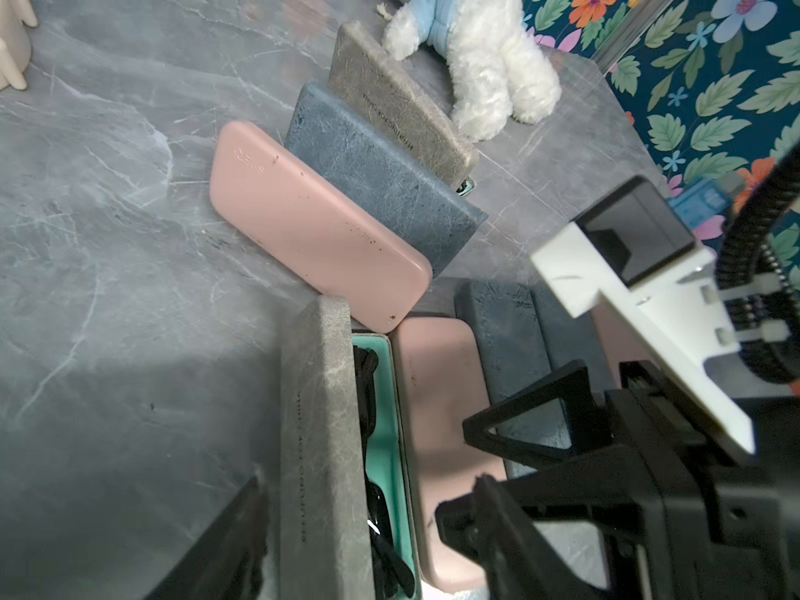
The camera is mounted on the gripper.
**Question:** State the lateral offset of the grey case located at (x=371, y=82) with respect to the gripper tips.
**Answer:** It comes to 0.006 m to the left.

**Question:** What's the tool-frame vertical offset between the gripper's line and the pink case located at (x=271, y=196)?
**Answer:** It's 0.045 m up.

**Question:** How far forward along the gripper's axis does the pink case located at (x=271, y=196) sit relative to the gripper's fingertips?
**Answer:** 0.167 m.

**Question:** What is the forward (approach-axis) distance from the jaw tips to the blue case located at (x=371, y=169)?
**Answer:** Something like 0.206 m.

**Question:** On the wrist camera, does the arm need to shift up or down to be pointed dead at the grey case located at (x=371, y=82)?
**Answer:** Up, in the image.

**Question:** With respect to the gripper, is the pink case located at (x=271, y=196) located on the left or on the right?
**Answer:** Hmm, left.

**Question:** Question for the scene: gripper goes 0.5 m ahead in its facing direction — is the grey case located at (x=371, y=82) still beyond it?
**Answer:** no

**Question:** Alignment to the blue case located at (x=371, y=169), two components please: lateral and vertical.
**Answer:** You'd go 0.005 m to the left and 0.057 m up.

